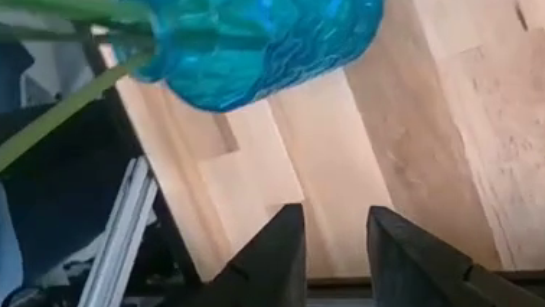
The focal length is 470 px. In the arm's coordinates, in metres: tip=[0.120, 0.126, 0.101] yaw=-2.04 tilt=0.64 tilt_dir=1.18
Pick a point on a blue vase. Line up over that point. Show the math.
Blue vase: at (254, 13)
Where the gripper would land: (491, 97)
Error right in the picture ~ -0.054 m
Error up in the picture ~ 0.039 m
Picture right, in the arm's axes = (cos(yaw), sin(yaw)) = (cos(-2.04), sin(-2.04)) = (-0.452, -0.892)
Picture up, in the arm's axes = (-sin(yaw), cos(yaw)) = (0.892, -0.452)
Move = error right * picture right + error up * picture up = -0.054 * (-0.452, -0.892) + 0.039 * (0.892, -0.452) = (0.059, 0.031) m
Target = tip + move = (0.120, 0.126) + (0.059, 0.031) = (0.179, 0.157) m
Length of the move = sqrt(0.059**2 + 0.031**2) = 0.067 m
Lined up already (within 0.02 m)? 0.067 >= 0.02, so no
